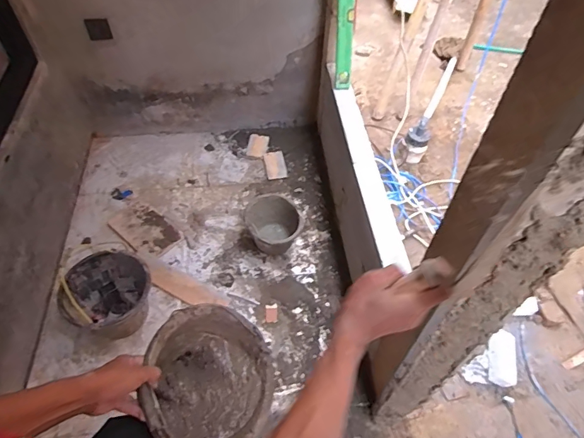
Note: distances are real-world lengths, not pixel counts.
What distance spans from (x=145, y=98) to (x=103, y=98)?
17.8 cm

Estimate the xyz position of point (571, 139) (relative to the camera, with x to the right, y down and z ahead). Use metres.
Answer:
(0.292, -0.083, 0.446)

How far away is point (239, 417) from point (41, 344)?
1.012 m

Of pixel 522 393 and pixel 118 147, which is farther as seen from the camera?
pixel 118 147

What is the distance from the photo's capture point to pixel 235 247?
170.1 centimetres

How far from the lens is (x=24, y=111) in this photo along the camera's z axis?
4.731 feet

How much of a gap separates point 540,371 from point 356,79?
1.805 meters

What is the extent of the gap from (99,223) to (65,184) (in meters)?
0.205

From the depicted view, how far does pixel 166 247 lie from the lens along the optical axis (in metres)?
1.683

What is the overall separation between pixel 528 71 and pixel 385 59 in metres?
2.349

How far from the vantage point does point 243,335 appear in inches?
32.38

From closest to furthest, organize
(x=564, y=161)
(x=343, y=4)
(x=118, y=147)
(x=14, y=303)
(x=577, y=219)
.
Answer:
(x=564, y=161) → (x=577, y=219) → (x=14, y=303) → (x=343, y=4) → (x=118, y=147)

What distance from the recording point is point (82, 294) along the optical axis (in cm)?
148.1

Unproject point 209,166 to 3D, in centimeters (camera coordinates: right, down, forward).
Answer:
(-37.5, -24.0, 194.8)

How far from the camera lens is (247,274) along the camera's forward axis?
1.628 metres

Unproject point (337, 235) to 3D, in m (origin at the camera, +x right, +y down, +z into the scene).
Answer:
(0.184, 0.065, 1.723)

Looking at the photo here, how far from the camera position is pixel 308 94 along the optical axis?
196.0 centimetres

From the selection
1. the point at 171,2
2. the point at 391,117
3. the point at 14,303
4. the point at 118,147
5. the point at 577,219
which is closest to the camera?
the point at 577,219

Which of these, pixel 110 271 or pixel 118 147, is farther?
pixel 118 147

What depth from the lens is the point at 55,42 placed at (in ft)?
5.229

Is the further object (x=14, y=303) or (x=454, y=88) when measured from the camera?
(x=454, y=88)

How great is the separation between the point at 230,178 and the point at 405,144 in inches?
35.07

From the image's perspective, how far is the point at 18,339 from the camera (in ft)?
4.248
